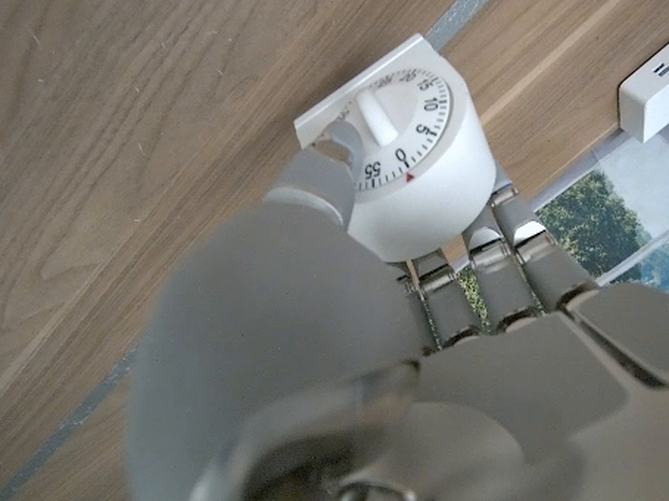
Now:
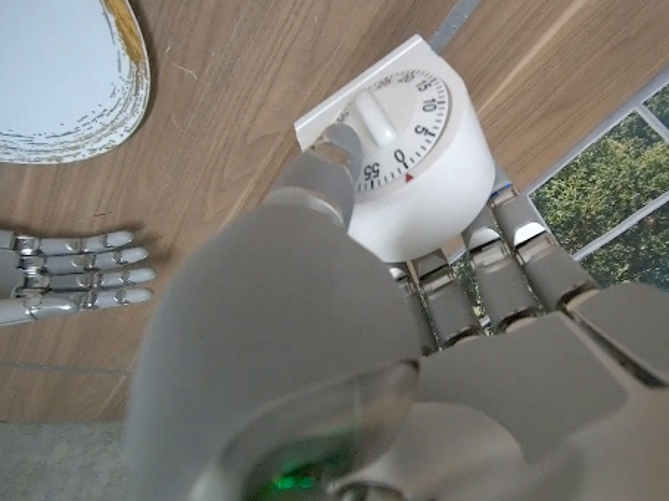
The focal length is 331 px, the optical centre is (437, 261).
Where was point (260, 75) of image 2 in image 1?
[50, 205]
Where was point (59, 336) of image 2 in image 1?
out of view
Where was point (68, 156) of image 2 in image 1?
out of view
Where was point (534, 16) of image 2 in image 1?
hidden
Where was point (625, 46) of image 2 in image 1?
[516, 167]
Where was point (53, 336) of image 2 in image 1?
out of view
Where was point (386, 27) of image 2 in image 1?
[245, 153]
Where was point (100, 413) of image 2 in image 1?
out of view
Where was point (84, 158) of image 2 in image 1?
out of view
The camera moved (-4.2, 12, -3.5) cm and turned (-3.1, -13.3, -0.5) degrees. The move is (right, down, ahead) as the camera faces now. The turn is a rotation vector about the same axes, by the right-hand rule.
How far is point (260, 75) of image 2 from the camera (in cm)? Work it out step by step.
Same point in image 1: (50, 205)
Lens distortion: small, but non-square pixels can throw off triangulation
Depth by eye ≈ 33.9 cm
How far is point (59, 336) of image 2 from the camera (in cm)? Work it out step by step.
Same point in image 1: out of view, so can't triangulate
Depth by eye ≈ 52.2 cm
